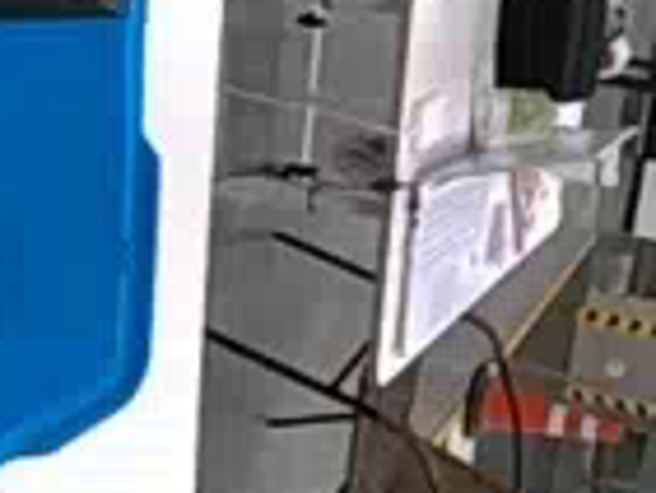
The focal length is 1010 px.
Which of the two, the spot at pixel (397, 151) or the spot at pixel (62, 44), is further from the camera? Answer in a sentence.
Depth comparison of the spot at pixel (397, 151) and the spot at pixel (62, 44): the farther is the spot at pixel (397, 151).
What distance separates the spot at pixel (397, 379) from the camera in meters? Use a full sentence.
The distance from the camera to the spot at pixel (397, 379) comes out to 2.24 m.
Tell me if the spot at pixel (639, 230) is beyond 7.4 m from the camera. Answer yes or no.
yes
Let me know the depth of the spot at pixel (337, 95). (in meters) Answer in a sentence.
The distance from the camera to the spot at pixel (337, 95) is 2.86 m.
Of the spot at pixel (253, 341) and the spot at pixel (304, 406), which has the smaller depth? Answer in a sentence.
Between the spot at pixel (253, 341) and the spot at pixel (304, 406), the one that comes first in depth is the spot at pixel (253, 341).
